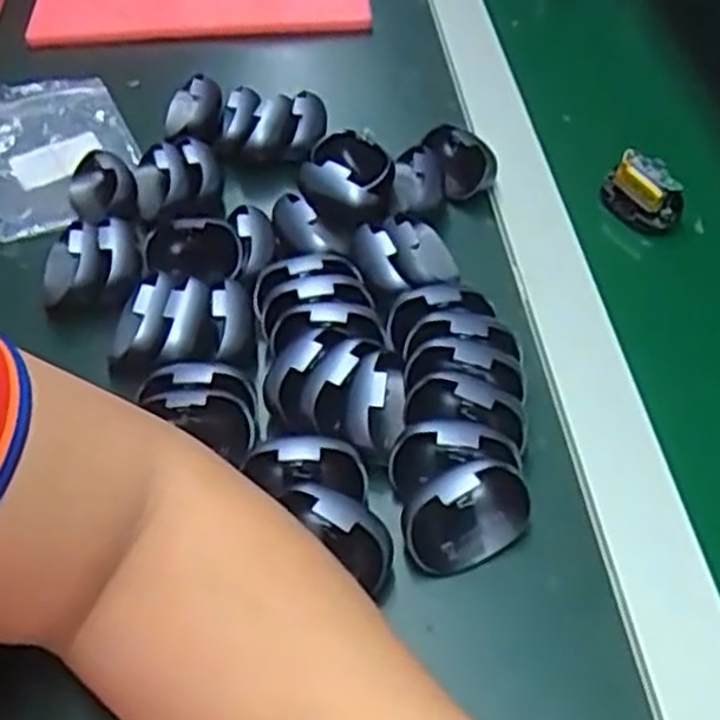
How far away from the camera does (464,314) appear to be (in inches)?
16.80

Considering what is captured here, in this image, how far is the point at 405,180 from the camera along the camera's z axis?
1.743 ft

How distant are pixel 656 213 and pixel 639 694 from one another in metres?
0.291

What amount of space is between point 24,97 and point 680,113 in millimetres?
713

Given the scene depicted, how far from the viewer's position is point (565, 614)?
1.175ft

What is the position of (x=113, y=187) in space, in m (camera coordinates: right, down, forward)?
(-0.151, -0.106, 0.520)

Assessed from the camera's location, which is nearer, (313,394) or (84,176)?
(313,394)

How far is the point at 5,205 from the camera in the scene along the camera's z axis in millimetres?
531

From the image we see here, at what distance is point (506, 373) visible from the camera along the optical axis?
40.9 centimetres

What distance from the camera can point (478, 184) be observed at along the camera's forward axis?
0.520 meters

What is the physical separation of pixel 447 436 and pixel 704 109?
76.1 centimetres

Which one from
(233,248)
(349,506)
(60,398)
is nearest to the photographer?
(60,398)

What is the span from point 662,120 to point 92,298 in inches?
29.48

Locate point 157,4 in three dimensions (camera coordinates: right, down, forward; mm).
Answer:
(-186, -327, 780)

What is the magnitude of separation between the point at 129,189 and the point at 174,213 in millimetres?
52

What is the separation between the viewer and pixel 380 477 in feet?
1.305

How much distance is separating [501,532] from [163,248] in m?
0.252

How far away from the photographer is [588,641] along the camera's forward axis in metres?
0.352

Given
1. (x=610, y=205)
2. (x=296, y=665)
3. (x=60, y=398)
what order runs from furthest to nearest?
(x=610, y=205)
(x=60, y=398)
(x=296, y=665)

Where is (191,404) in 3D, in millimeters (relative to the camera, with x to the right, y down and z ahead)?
(-79, 21, 398)

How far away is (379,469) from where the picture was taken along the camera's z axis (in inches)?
15.65

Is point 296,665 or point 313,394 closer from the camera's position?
point 296,665

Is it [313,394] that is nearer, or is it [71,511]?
[71,511]
